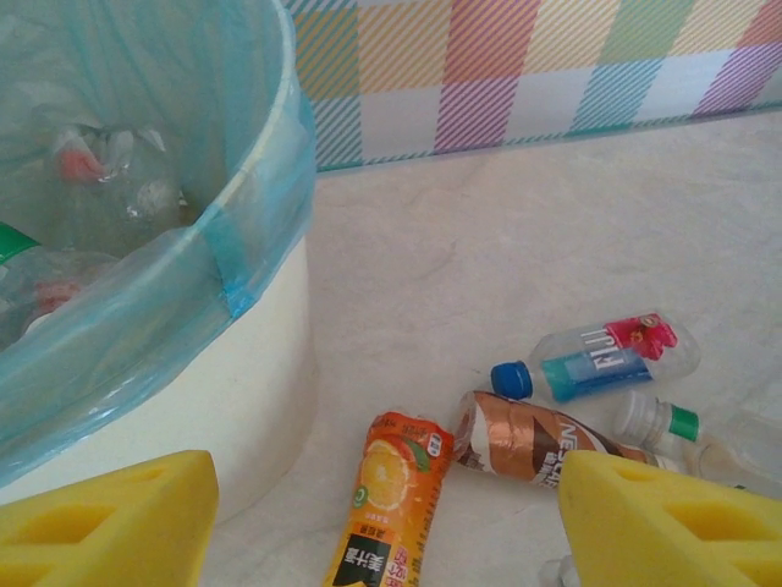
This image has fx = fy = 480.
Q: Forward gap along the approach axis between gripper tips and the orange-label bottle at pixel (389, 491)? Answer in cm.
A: 15.7 centimetres in the pointing direction.
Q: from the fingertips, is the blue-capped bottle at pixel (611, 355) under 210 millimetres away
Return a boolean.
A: False
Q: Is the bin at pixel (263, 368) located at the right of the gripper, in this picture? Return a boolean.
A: False
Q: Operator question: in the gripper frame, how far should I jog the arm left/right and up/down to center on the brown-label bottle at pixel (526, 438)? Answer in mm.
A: The alignment correction needed for the brown-label bottle at pixel (526, 438) in the gripper frame is 97 millimetres right and 160 millimetres down.
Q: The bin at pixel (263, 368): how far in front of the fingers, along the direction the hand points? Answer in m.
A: Approx. 0.118 metres.
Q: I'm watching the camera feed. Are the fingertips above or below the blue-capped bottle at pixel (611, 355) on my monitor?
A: In the camera image, the fingertips are below the blue-capped bottle at pixel (611, 355).
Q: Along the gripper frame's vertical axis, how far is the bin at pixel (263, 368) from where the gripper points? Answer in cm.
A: The gripper's vertical error to the bin at pixel (263, 368), expressed in its own frame, is 5.7 centimetres down.
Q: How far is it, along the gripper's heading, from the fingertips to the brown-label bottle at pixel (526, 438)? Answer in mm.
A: Approx. 184 millimetres.
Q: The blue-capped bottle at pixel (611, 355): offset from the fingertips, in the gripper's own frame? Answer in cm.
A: You'd move 17.6 centimetres right, 13.1 centimetres down and 24.3 centimetres forward.
